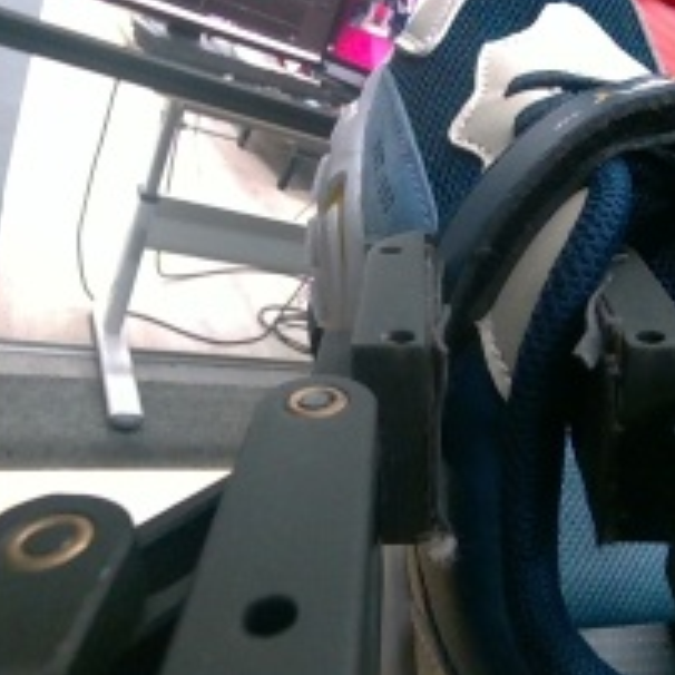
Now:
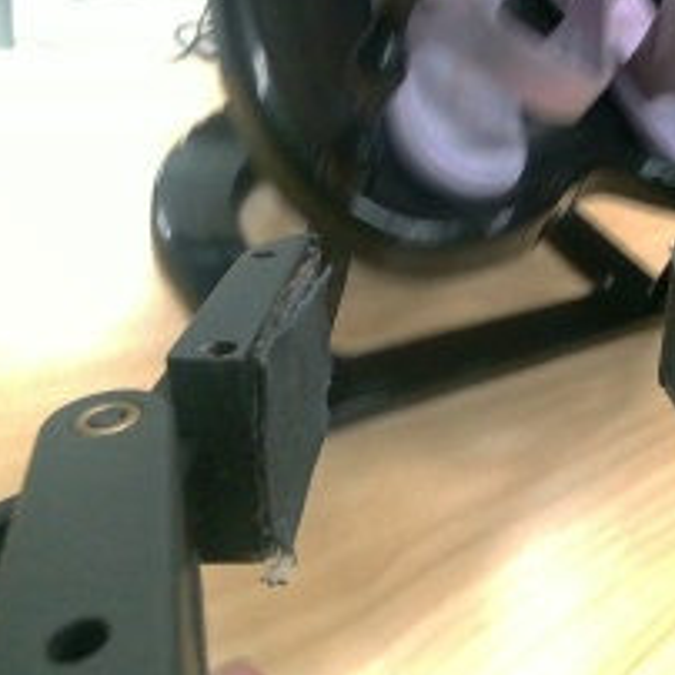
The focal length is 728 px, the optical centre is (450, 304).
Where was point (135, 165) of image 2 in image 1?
hidden
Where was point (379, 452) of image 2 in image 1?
out of view
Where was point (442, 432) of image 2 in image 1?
out of view
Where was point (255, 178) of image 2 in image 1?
hidden
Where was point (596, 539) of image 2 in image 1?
out of view
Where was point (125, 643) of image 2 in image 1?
on the gripper
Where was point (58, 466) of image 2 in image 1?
on the gripper
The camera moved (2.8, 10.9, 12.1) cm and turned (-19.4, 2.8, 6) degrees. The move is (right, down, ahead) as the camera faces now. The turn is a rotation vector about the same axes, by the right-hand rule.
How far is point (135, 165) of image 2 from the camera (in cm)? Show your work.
In image 1: hidden, so can't triangulate
Depth ~ 37.6 cm
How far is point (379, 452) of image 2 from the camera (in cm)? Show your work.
In image 1: out of view, so can't triangulate
Depth ~ 28.4 cm
